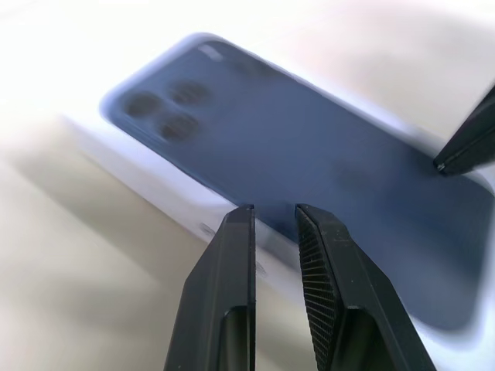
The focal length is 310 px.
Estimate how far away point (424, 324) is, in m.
0.09
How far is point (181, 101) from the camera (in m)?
0.12
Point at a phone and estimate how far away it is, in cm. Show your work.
Position in the image: (186, 111)
Edges: (152, 68), (480, 270)
Size in pixels = sqrt((480 - 152)^2 + (270 - 68)^2) = 385 px
Real size ≈ 14.8 cm
Depth = focal length * real size / size in pixels = 310 * 14.8 / 385 = 11.9 cm
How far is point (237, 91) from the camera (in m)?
0.13
